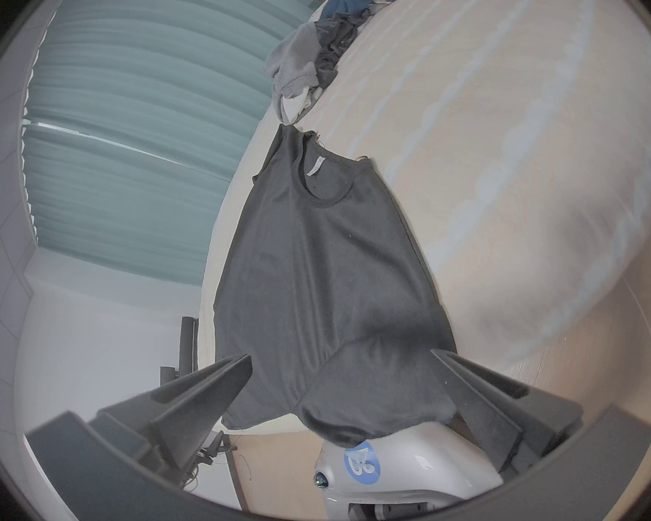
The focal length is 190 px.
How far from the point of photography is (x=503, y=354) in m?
0.068

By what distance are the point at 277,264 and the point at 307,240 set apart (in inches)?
3.26

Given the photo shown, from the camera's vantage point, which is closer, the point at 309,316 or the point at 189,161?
the point at 309,316

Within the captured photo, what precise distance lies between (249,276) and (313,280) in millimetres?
221

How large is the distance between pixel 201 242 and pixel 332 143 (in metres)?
2.281

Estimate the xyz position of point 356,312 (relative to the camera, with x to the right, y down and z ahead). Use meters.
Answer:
(0.023, 0.039, 0.141)

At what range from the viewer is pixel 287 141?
12.66 inches

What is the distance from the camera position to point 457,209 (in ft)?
0.320

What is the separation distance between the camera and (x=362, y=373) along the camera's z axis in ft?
0.409

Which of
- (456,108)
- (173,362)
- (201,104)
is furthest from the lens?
(173,362)

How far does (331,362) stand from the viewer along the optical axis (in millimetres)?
147

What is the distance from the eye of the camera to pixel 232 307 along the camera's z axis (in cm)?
42.3

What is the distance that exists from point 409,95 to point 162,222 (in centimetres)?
236.3

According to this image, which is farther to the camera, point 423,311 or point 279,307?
point 279,307

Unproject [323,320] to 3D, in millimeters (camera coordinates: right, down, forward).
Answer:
(-2, 52, 165)

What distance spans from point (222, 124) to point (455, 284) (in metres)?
1.794

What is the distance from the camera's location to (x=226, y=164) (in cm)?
147.4

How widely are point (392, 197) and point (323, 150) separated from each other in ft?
0.502

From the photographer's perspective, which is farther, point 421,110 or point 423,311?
point 421,110

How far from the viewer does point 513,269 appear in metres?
0.071

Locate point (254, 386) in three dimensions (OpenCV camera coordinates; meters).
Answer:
(-0.110, 0.192, 0.260)

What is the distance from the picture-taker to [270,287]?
26.6 cm

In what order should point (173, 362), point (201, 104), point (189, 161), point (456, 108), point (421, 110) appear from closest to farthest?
point (456, 108), point (421, 110), point (201, 104), point (189, 161), point (173, 362)
